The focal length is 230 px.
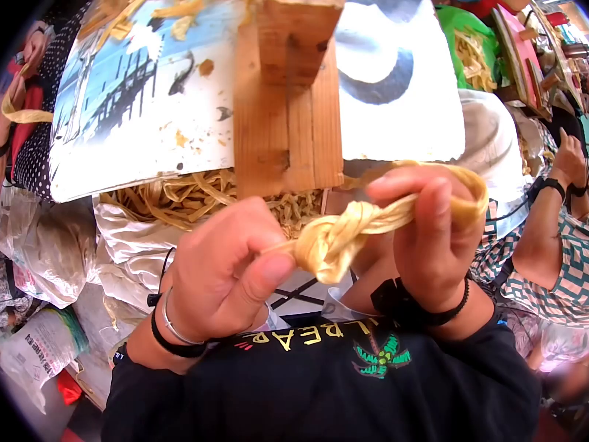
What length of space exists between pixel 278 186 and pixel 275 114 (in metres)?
0.058

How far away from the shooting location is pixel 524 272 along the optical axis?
247 millimetres

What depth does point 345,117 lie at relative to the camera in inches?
7.95

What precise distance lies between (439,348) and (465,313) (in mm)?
48

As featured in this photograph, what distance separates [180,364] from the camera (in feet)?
0.596

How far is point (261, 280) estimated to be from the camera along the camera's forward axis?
0.370 ft

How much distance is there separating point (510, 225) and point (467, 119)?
26.1cm

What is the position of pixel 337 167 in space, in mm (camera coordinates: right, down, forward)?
(34, -44, 176)

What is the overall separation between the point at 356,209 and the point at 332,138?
0.087m

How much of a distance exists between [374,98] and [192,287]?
23.1 centimetres

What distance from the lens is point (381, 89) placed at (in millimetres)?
197

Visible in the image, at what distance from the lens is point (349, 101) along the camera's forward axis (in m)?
0.200

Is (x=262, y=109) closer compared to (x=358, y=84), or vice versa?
(x=262, y=109)

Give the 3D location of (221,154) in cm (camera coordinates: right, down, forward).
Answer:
(-6.9, -6.3, 19.8)

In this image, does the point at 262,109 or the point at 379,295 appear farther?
the point at 379,295

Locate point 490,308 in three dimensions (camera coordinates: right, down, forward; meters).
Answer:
(0.257, 0.116, 0.196)

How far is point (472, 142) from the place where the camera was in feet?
0.978

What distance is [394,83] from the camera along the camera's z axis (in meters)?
0.195

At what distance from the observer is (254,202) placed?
12.4cm

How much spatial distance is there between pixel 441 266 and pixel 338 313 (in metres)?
0.286
